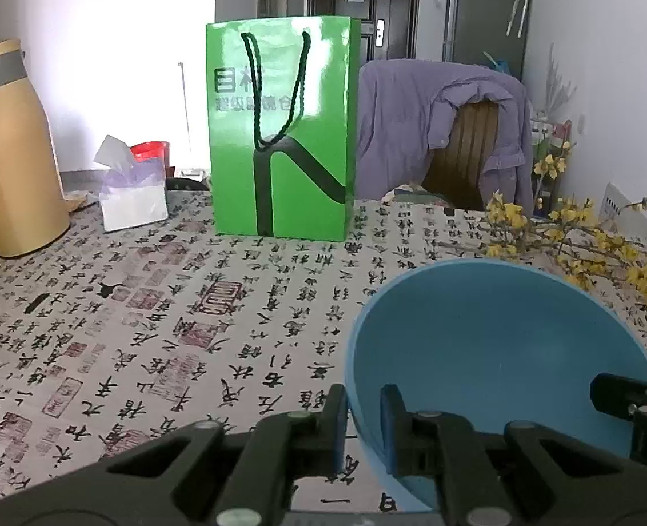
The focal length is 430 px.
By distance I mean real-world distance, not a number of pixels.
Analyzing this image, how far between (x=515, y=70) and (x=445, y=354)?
3.162m

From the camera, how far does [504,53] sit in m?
2.658

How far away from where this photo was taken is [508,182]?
111.4 cm

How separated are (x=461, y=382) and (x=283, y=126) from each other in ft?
1.257

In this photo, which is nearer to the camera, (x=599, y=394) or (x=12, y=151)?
(x=599, y=394)

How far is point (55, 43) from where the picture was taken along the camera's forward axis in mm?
2681

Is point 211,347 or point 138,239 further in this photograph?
point 138,239

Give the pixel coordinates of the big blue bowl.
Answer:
[495, 343]

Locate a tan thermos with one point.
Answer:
[7,150]

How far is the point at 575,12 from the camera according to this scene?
1.656 meters

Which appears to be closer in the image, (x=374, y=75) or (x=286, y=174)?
(x=286, y=174)

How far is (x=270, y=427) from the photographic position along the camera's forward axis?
0.303 ft

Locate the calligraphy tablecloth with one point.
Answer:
(170, 321)

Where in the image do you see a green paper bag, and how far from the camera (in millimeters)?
(284, 132), 509 millimeters

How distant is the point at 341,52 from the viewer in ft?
1.478

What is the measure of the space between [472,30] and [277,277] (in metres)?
2.966

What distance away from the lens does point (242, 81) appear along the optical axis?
19.10 inches

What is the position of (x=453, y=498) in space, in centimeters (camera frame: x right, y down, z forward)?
(2.1, 3.9, 6.0)

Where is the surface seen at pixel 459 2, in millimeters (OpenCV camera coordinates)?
(922, -1902, 2553)

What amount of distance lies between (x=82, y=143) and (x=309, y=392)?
3.621 metres

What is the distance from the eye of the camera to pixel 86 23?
8.409 feet
